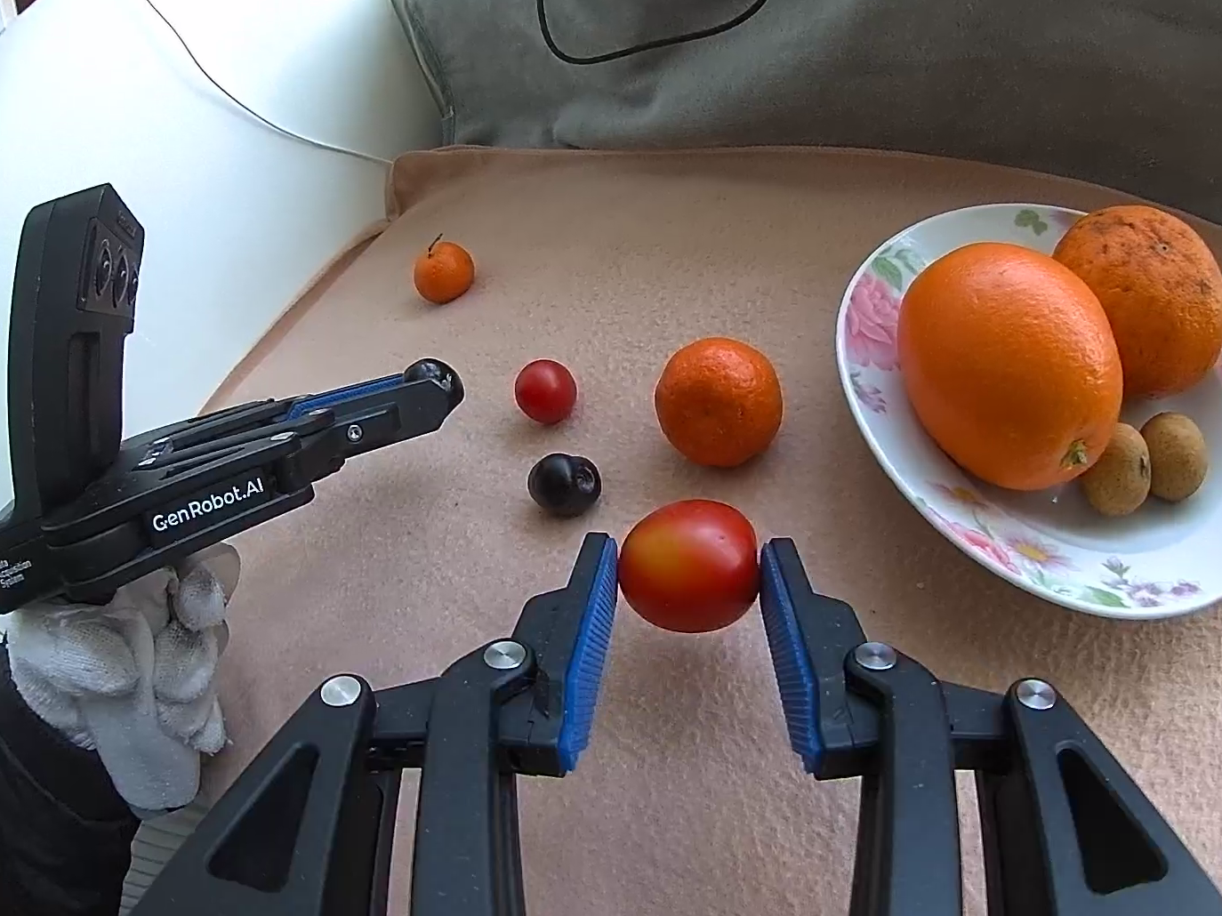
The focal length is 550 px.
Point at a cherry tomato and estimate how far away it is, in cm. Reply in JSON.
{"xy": [547, 391], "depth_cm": 20.4}
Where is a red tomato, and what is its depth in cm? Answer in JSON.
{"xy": [690, 559], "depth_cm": 11.1}
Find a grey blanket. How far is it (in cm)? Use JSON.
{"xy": [1051, 21], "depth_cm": 15.7}
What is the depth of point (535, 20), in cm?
30.1
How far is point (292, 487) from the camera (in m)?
0.11
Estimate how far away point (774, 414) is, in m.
0.17
